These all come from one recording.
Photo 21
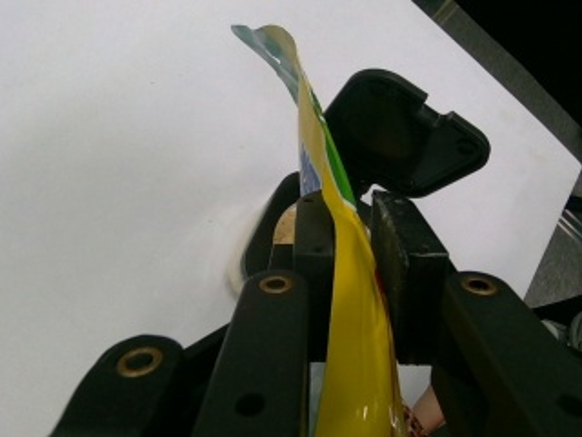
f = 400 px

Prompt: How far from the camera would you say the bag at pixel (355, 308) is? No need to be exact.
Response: About 3 inches from the camera.

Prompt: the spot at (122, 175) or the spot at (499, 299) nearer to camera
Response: Should be the spot at (499, 299).

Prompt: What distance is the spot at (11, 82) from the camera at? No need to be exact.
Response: Close to 11 inches.

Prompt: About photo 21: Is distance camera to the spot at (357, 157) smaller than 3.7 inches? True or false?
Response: False.

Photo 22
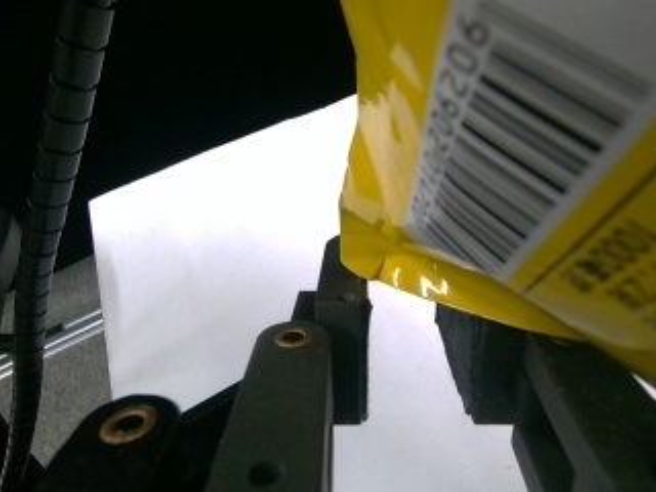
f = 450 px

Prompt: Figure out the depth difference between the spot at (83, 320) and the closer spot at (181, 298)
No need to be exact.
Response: 39 inches behind.

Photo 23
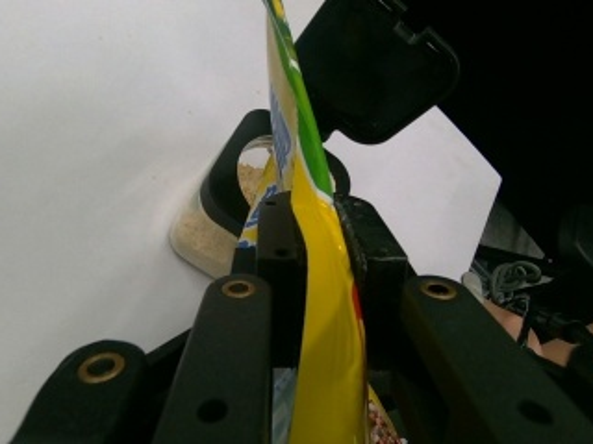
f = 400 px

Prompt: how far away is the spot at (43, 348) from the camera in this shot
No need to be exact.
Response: 8 inches.

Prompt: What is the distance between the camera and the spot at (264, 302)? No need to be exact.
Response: 3 inches.

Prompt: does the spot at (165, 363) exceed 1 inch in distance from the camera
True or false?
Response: True.

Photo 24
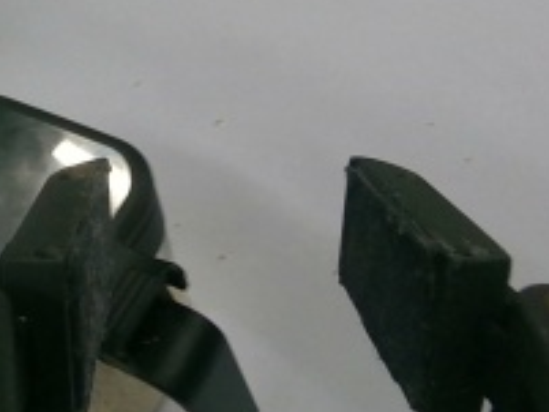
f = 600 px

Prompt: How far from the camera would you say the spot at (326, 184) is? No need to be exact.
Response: Looks like 10 inches.

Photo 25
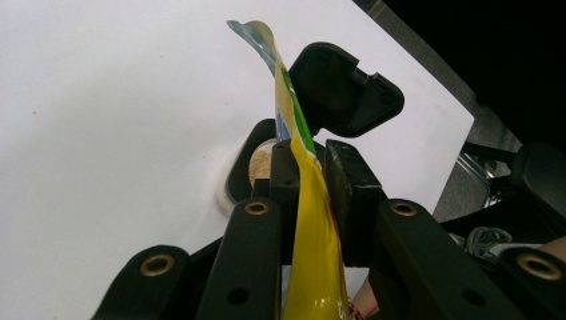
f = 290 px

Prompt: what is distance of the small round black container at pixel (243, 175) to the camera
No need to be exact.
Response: About 8 inches from the camera.

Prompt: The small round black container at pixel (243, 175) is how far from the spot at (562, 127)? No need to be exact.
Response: It's about 59 inches.

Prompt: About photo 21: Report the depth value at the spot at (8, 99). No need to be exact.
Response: Roughly 11 inches from the viewpoint.

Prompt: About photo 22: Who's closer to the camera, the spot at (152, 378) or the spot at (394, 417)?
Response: Looks like the spot at (394, 417).

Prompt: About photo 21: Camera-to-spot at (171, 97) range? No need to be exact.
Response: The camera is 12 inches from the spot at (171, 97).

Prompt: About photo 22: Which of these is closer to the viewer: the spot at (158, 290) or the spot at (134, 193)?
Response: The nearer one is the spot at (158, 290).

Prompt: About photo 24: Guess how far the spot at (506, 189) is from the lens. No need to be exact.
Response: The depth is 9 inches.

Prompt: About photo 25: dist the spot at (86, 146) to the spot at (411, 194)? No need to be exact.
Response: Looks like 14 inches.

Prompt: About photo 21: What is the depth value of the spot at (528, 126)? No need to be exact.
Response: It's 16 inches away.

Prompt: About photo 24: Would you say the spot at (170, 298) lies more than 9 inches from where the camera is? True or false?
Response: False.

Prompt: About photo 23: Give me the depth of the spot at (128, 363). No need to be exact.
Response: The depth is 2 inches.

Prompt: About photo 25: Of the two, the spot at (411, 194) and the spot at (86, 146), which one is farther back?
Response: Looks like the spot at (411, 194).

